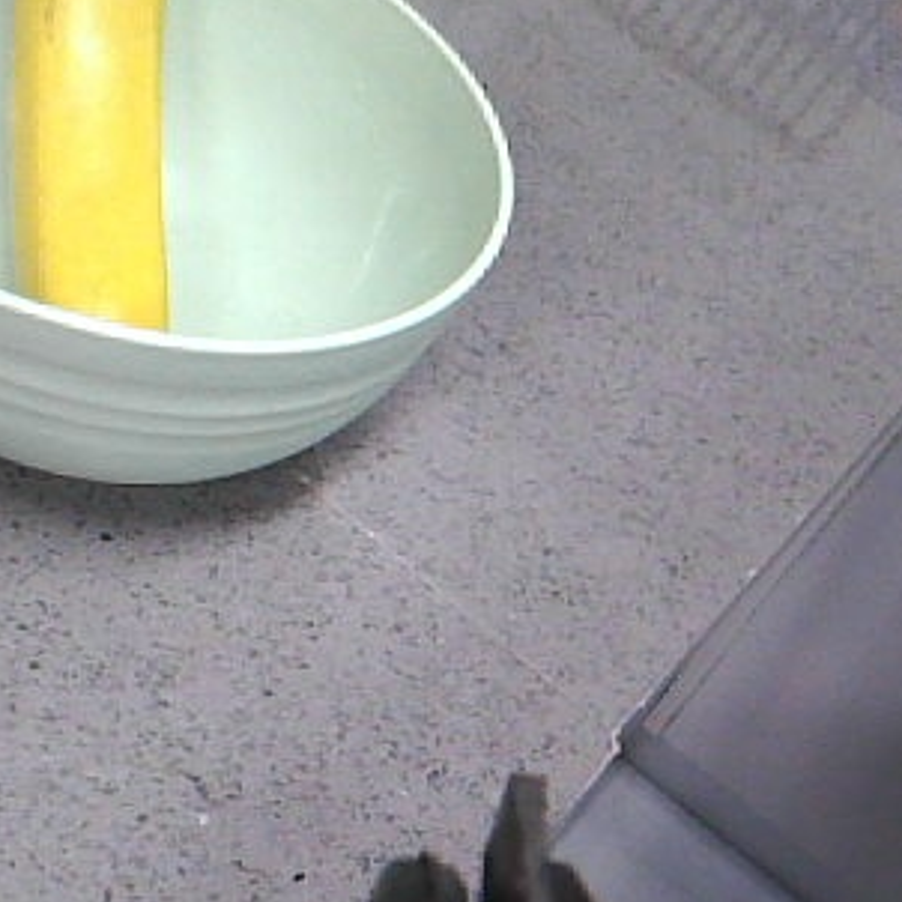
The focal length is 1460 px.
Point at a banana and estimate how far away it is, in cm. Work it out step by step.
Pixel: (91, 243)
Endpoints: (13, 156), (159, 154)
Size in pixels = √((159 − 13)² + (156 − 154)²) = 146 px
Real size ≈ 3.8 cm
Depth = focal length × real size / size in pixels = 1460 × 3.8 / 146 = 38.0 cm
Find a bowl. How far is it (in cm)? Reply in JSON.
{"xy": [336, 168], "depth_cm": 44.4}
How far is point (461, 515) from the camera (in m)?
0.447
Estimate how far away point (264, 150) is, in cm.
45.3
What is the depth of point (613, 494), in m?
0.477
